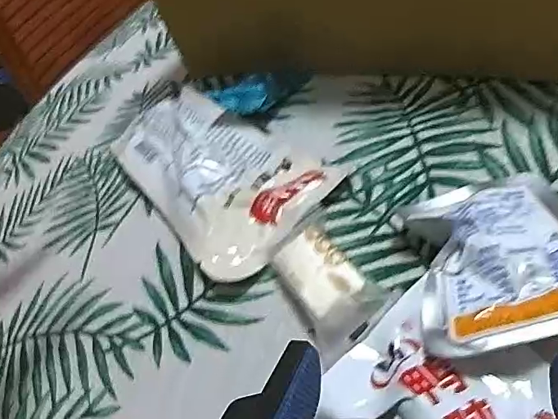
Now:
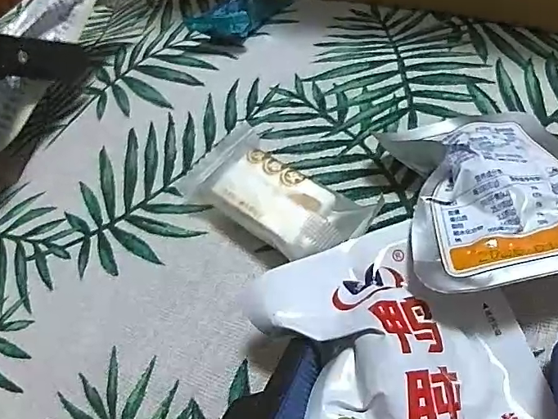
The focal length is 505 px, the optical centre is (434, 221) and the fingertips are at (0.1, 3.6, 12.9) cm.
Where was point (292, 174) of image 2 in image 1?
[335, 254]
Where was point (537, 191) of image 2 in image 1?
[531, 261]
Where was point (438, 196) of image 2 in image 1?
[449, 268]
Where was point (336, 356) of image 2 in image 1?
out of view
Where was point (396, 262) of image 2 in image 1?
[409, 331]
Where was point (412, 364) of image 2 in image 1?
[445, 409]
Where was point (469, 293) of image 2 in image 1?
[469, 355]
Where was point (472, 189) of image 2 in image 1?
[476, 261]
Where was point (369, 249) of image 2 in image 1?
[390, 326]
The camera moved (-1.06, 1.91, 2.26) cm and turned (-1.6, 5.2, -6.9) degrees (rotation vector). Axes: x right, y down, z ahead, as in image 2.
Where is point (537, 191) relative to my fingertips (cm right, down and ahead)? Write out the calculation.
In image 1: (531, 261)
Lens distortion: small
Without the rotation = (531, 261) rotated by (1.6, -5.2, 6.9) degrees = (480, 255)
Disparity in y = 255 - 191 = 64 px
Pixels from centre = 255 - 221 = 34 px
Depth = (focal length * move down - pixels from centre * move ahead) / disparity = (505 * 1.91 - 34 * 2.26) / 64 = (964.55 - 76.84) / 64 = 887.71 / 64 = 13.9 cm
Right of the camera = (x - centre x) * depth / focal length = (537 - 434) * 13.9 / 505 = 2.8 cm
Down from the camera = (y - centre y) * depth / focal length = (191 - 221) * 13.9 / 505 = -0.8 cm
Offset = (right, down, depth) - fingertips = (2.8, -0.8, 13.9) - (0.1, 3.6, 12.9) = (2.7, -4.4, 1.0) cm
Between the fingers? no
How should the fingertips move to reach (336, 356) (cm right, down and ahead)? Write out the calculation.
In image 1: out of view, so can't triangulate
Estimated depth ≈ 11.4 cm
Right of the camera ≈ -2.3 cm
Down from the camera ≈ 3.2 cm
Offset = (right, down, depth) - fingertips = (-2.3, 3.2, 11.4) - (0.1, 3.6, 12.9) = (-2.4, -0.4, -1.5) cm
Between the fingers? maybe
